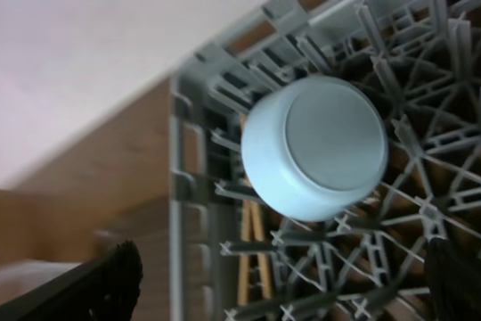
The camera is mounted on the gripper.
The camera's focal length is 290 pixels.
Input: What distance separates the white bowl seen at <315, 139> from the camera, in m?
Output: 0.201 metres
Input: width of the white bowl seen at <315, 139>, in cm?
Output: 11.0 centimetres
